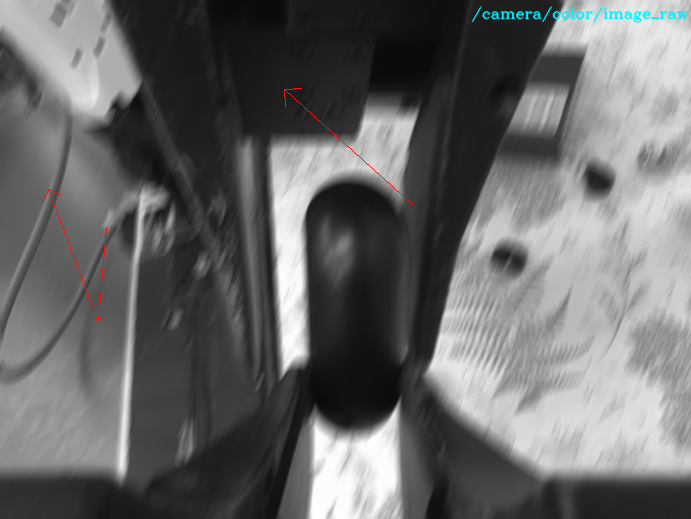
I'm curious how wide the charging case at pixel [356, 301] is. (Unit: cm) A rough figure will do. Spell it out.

two centimetres

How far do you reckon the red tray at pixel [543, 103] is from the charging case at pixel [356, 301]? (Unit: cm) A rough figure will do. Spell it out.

forty-four centimetres

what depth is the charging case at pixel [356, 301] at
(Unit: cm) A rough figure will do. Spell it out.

thirteen centimetres

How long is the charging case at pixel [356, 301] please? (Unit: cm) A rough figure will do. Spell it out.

six centimetres

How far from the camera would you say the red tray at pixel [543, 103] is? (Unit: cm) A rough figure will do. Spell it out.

forty-nine centimetres

